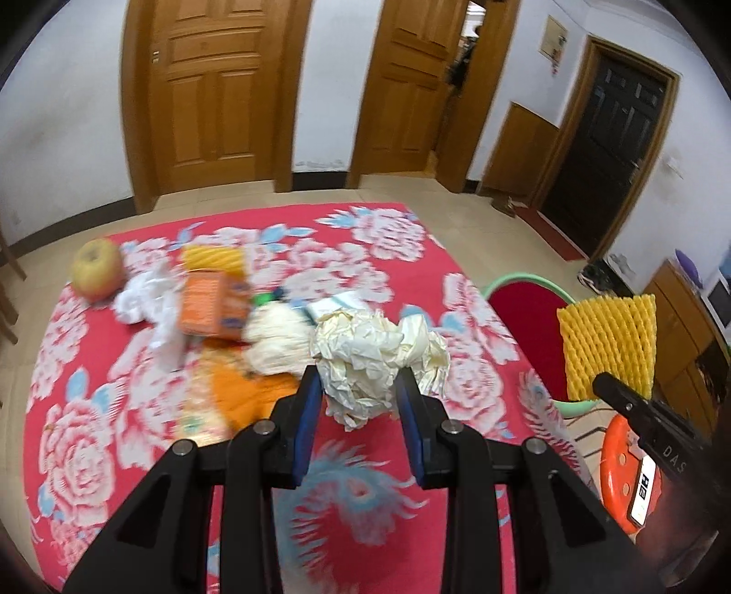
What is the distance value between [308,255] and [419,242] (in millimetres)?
161

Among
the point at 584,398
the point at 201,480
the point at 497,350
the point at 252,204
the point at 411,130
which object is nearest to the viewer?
the point at 201,480

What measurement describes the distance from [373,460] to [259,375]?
0.337 feet

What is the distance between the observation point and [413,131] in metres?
1.877

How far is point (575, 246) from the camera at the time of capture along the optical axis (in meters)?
1.976

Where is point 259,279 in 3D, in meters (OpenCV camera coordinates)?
(-0.109, -0.024, 0.284)

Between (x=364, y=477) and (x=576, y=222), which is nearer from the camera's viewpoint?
(x=364, y=477)

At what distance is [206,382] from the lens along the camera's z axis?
0.175 meters

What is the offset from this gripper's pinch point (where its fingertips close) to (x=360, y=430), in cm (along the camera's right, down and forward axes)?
(-0.1, 6.1, 6.4)

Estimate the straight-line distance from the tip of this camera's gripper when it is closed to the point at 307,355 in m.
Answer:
0.069

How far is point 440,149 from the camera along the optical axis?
6.902ft

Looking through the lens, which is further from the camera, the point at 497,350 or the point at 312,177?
the point at 312,177

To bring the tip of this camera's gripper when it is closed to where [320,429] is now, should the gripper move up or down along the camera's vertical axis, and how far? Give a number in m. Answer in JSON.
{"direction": "down", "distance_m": 0.058}

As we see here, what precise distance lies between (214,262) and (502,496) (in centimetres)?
29.3

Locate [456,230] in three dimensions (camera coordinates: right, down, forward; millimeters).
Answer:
(568, -437, 1598)

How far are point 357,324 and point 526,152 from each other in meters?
2.599

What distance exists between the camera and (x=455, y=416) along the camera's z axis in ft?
0.704

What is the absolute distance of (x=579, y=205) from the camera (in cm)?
188.1

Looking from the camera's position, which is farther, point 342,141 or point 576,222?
point 576,222

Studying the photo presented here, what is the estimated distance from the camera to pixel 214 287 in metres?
0.185

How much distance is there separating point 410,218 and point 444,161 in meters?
1.988

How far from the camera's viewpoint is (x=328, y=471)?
0.553 feet

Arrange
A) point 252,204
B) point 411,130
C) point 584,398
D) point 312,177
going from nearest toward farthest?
point 584,398, point 252,204, point 312,177, point 411,130

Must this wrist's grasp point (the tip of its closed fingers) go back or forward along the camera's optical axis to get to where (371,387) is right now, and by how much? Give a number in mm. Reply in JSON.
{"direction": "back", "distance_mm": 21}

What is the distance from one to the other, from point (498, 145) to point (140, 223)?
8.255ft

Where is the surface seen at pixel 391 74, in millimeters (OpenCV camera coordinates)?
(188, -1500, 1393)

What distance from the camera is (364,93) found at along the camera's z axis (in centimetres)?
125.6
